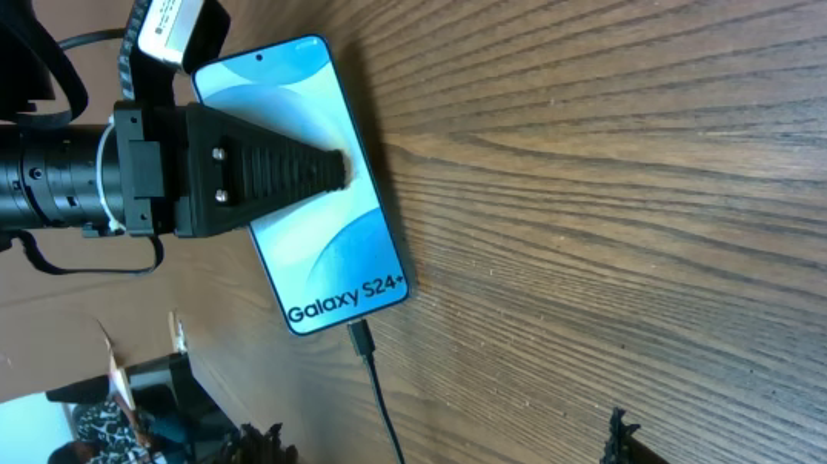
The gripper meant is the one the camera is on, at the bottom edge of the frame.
**Question:** I want to know the distance between the gripper fingertips and the phone.
**Answer:** 220 mm

